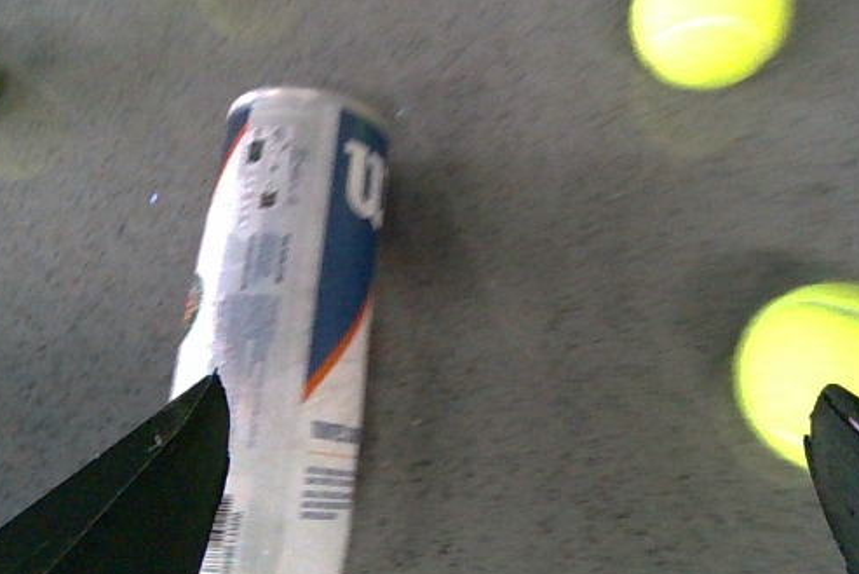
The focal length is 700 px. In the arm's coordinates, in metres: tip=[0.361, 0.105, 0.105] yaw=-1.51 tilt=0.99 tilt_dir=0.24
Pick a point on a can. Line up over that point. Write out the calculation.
Can: at (290, 342)
Spot straight below the gripper: (593, 511)
Error right in the image ≈ -0.105 m
Error up in the image ≈ 0.055 m
Image right, in the arm's axes = (cos(yaw), sin(yaw)) = (cos(-1.51), sin(-1.51)) = (0.061, -0.998)
Image up, in the arm's axes = (-sin(yaw), cos(yaw)) = (0.998, 0.061)
Move = error right × image right + error up × image up = -0.105 × (0.061, -0.998) + 0.055 × (0.998, 0.061) = (0.048, 0.108) m
New position = tip + move = (0.361, 0.105) + (0.048, 0.108) = (0.409, 0.213) m
Length of the move = √(0.048² + 0.108²) = 0.118 m
Lined up to begin with (within 0.02 m)? 0.118 ≥ 0.02, so no
